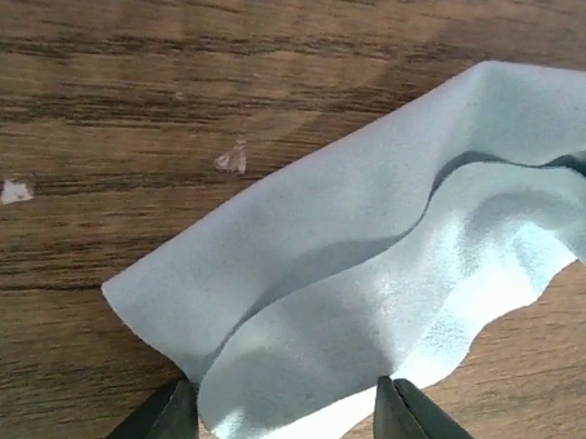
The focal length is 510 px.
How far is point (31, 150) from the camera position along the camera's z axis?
0.241 feet

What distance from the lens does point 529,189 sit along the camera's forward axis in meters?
0.10

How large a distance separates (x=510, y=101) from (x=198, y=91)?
54 millimetres

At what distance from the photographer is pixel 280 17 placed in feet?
0.27

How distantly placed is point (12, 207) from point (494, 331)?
106 mm

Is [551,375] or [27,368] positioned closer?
[27,368]

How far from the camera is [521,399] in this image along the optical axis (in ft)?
0.44

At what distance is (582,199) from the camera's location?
9.8 cm

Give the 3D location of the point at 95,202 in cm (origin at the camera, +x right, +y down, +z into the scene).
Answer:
(-3.1, -0.3, 7.9)

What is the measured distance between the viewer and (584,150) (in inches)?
3.67

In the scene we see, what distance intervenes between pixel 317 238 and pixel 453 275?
32 mm

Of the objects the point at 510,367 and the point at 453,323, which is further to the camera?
the point at 510,367

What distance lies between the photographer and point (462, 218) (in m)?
0.10

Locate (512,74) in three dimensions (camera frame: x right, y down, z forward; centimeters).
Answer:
(3.8, -2.5, 8.9)

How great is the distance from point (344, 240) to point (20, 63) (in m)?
0.06

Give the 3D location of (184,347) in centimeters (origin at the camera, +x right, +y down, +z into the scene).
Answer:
(-1.9, 2.3, 8.8)

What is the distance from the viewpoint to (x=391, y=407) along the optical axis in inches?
3.23

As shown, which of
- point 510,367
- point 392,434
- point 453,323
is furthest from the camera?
point 510,367

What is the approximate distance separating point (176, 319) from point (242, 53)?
4.5 centimetres

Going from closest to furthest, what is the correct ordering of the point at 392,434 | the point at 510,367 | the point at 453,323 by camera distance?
the point at 392,434, the point at 453,323, the point at 510,367

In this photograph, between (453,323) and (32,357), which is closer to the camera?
(32,357)

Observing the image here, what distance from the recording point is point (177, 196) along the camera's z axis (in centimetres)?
8.4

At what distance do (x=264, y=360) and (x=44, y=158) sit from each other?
5.1cm
